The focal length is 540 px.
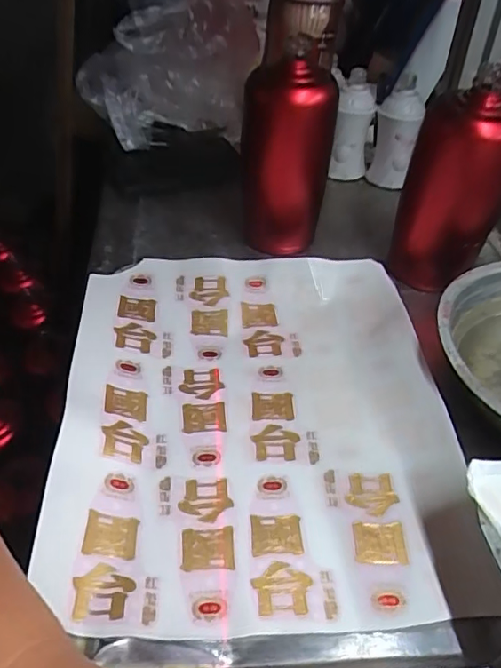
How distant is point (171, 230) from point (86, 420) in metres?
0.295

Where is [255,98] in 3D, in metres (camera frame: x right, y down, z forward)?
(0.004, -0.210, 0.476)

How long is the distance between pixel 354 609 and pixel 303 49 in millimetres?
412

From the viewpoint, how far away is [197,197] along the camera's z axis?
0.646 m

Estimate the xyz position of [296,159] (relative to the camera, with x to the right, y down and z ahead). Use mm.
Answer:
(43, -165, 507)

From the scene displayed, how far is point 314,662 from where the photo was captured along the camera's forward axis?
0.906ft

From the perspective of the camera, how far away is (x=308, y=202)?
1.812 feet

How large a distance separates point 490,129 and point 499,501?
0.945 feet

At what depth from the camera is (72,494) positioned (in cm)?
31.6

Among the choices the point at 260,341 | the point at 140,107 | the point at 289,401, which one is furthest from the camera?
the point at 140,107

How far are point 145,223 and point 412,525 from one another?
407mm

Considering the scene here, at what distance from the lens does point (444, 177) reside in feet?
1.503

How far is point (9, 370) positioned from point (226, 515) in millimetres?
504

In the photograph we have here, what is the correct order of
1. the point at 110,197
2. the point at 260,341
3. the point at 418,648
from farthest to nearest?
the point at 110,197
the point at 260,341
the point at 418,648

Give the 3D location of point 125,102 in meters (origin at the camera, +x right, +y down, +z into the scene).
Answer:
(-0.153, -0.283, 0.654)

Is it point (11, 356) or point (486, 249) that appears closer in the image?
point (486, 249)

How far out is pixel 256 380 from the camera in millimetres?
420

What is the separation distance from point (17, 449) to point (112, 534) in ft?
1.251

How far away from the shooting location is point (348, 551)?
321 millimetres

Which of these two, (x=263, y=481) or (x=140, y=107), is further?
(x=140, y=107)

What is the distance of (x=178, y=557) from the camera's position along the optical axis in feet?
1.028

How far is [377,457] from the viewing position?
36.9 cm

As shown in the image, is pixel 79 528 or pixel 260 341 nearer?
pixel 79 528
